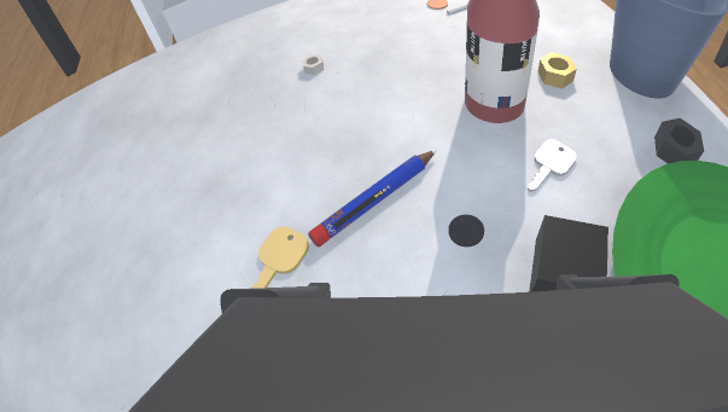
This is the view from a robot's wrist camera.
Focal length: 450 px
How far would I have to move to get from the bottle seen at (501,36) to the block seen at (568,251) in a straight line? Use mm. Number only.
129
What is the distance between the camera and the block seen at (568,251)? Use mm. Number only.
212
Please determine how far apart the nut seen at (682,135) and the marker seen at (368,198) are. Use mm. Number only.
230
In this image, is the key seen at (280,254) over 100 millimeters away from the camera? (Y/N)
Y.
